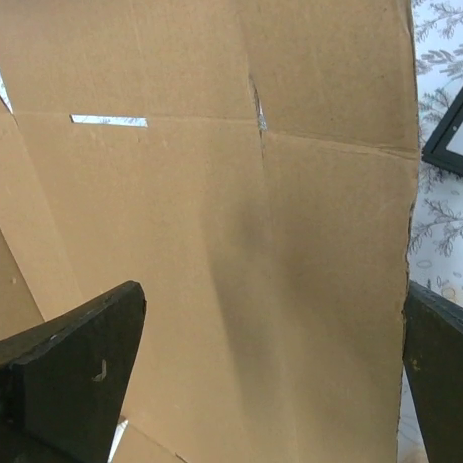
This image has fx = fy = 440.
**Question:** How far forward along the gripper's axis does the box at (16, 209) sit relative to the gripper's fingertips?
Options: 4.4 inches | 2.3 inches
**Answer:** 4.4 inches

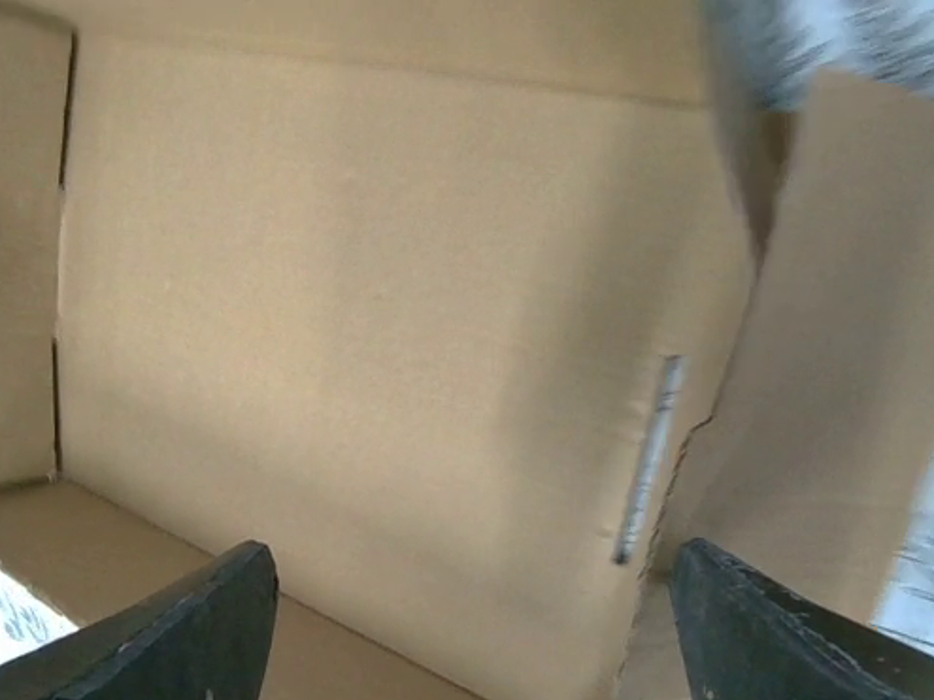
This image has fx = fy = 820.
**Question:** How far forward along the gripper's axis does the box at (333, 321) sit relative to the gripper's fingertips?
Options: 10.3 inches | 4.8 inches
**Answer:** 4.8 inches

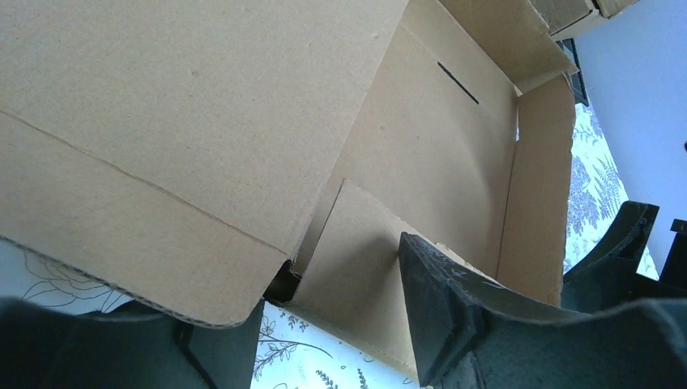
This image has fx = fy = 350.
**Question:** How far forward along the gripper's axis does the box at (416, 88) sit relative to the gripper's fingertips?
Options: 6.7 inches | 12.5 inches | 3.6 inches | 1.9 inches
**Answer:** 6.7 inches

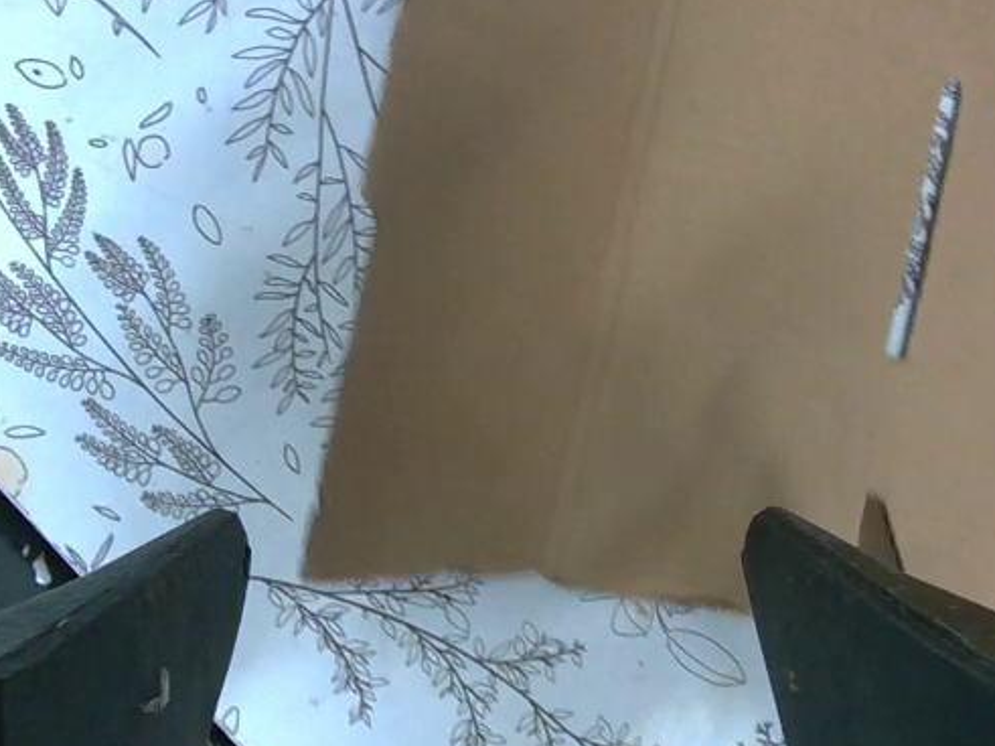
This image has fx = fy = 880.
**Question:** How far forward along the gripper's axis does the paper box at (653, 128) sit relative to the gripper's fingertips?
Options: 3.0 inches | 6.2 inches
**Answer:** 3.0 inches

